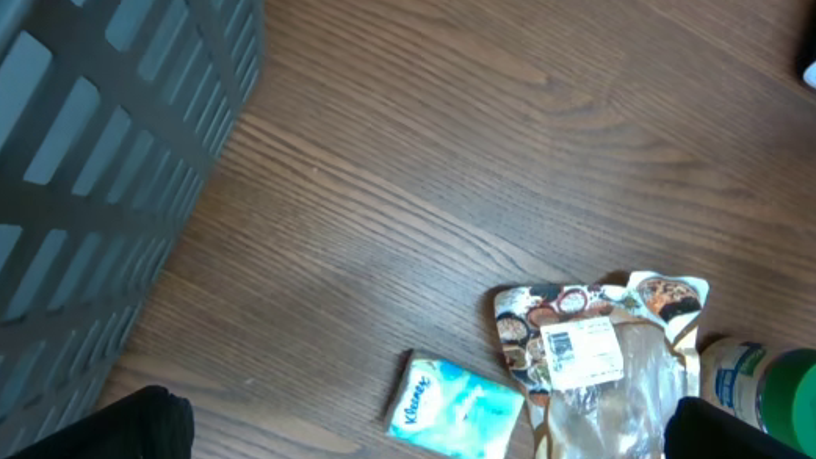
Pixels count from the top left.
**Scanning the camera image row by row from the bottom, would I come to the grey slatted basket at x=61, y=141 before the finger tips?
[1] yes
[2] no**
[2] no

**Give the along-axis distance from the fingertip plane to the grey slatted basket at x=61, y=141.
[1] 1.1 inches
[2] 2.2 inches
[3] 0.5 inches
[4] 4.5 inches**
[2] 2.2 inches

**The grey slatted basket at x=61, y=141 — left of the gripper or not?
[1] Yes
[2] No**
[1] Yes

